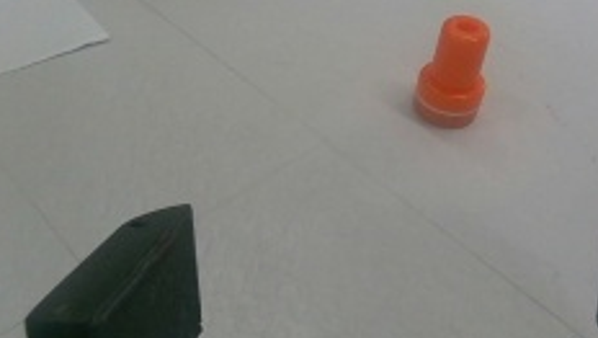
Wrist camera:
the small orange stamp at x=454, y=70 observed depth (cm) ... 20.5
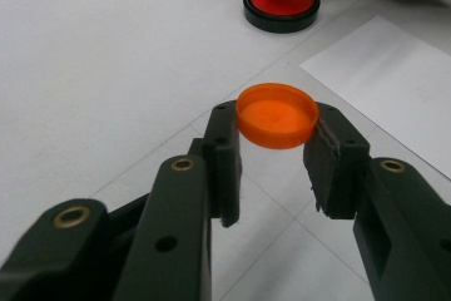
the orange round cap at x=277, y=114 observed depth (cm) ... 10.5
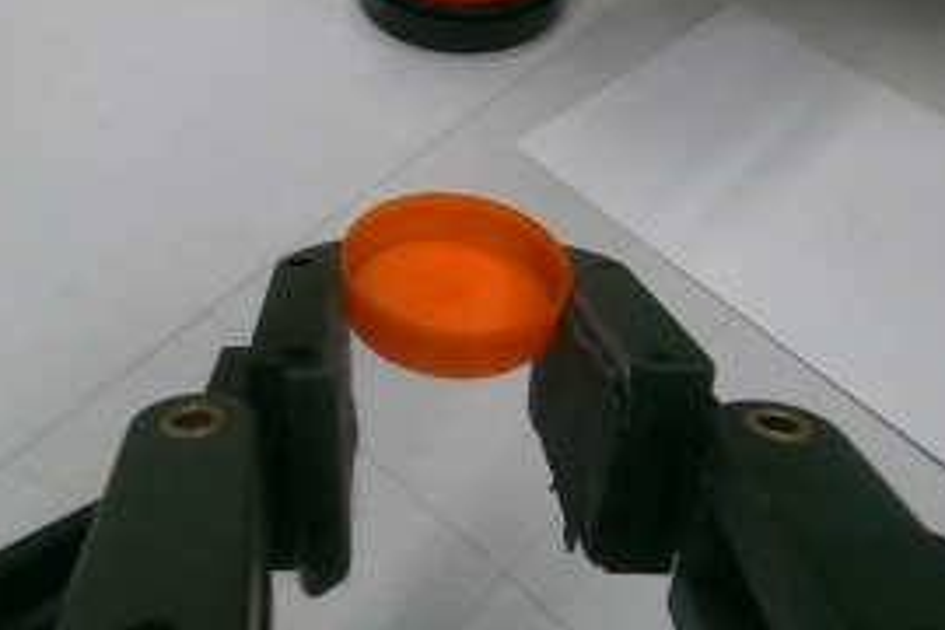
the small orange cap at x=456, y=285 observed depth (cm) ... 10.5
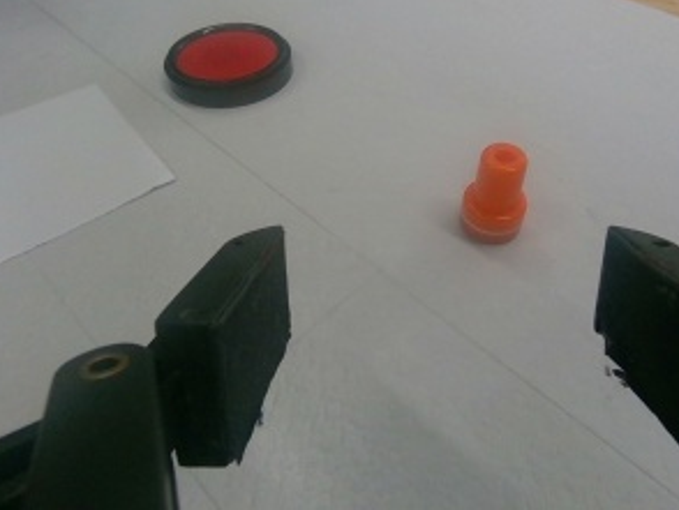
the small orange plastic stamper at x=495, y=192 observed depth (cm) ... 19.1
